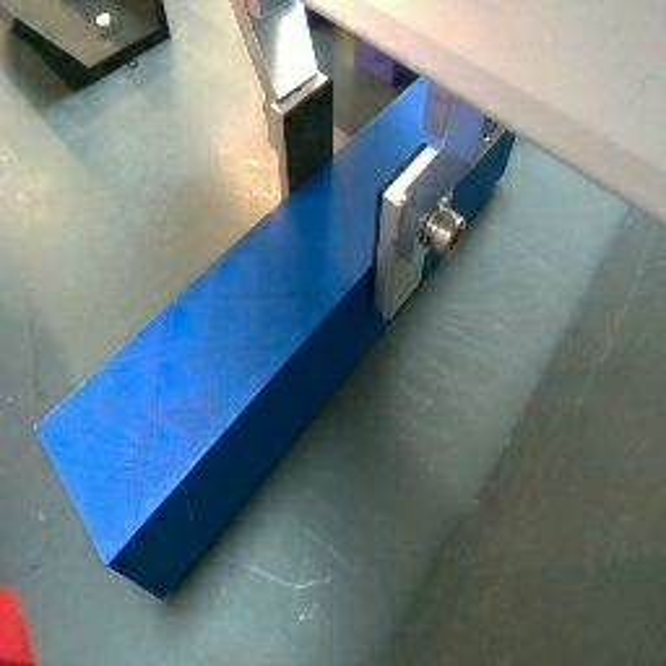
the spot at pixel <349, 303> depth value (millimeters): 135
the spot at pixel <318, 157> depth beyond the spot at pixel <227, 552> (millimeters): 27
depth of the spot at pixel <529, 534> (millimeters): 108
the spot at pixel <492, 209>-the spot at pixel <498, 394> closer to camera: spot at pixel <498, 394>
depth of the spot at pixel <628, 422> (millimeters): 119
